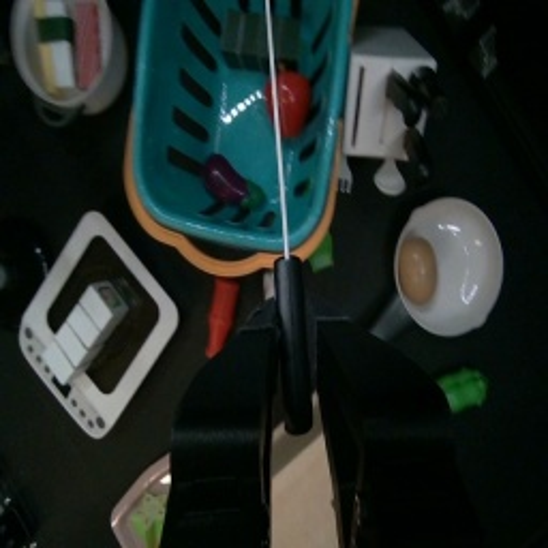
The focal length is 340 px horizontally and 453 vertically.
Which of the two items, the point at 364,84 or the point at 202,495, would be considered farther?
the point at 364,84

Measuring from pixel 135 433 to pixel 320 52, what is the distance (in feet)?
1.403

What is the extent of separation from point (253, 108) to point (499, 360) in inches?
15.30

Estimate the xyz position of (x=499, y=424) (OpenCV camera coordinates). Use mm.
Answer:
(281, 140, 414)

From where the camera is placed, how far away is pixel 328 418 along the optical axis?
0.113 metres

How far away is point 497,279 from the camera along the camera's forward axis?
15.24 inches

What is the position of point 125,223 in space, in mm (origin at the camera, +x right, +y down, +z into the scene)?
(-201, -52, 453)

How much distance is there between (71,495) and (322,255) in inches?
16.82

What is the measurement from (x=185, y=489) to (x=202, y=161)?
0.377 m

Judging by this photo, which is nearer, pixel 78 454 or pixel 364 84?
pixel 364 84

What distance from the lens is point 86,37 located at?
40.1 cm

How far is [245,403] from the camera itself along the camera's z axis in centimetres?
7.8

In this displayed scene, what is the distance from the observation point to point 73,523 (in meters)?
0.467

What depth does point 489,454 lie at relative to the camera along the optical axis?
1.363ft

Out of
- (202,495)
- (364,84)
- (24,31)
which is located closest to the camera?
(202,495)

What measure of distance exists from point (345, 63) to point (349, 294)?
21.3 centimetres

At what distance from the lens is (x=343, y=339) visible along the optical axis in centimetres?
10.1

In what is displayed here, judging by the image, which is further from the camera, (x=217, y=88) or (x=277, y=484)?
(x=217, y=88)

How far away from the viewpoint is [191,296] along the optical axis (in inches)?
17.48

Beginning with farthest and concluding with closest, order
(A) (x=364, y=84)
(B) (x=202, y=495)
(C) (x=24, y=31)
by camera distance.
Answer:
(C) (x=24, y=31) > (A) (x=364, y=84) > (B) (x=202, y=495)

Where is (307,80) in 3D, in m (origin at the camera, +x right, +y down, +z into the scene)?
(0.039, -0.169, 0.387)

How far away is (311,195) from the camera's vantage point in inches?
12.26

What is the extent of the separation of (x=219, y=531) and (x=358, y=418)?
0.034 metres
